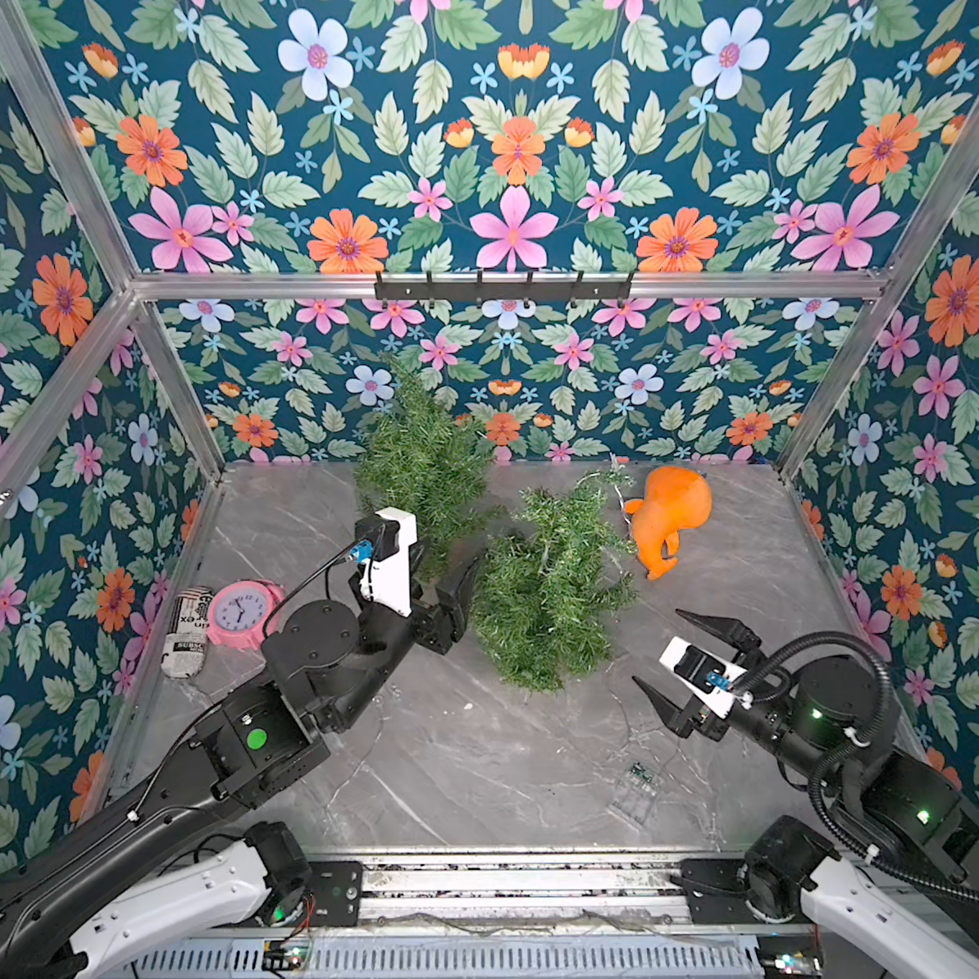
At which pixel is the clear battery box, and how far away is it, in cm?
(188, 628), 96.2 cm
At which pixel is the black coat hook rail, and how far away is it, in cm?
(430, 292), 93.7 cm
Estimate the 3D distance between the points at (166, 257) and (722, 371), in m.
0.957
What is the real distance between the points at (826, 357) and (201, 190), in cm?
105.8
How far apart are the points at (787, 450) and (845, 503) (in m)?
0.175
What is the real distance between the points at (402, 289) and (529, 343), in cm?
24.4
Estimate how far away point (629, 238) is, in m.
0.909
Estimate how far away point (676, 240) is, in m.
0.910
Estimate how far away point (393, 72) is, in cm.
73.3
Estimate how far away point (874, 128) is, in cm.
79.6
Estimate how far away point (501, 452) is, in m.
1.245
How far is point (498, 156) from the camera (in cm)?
81.7
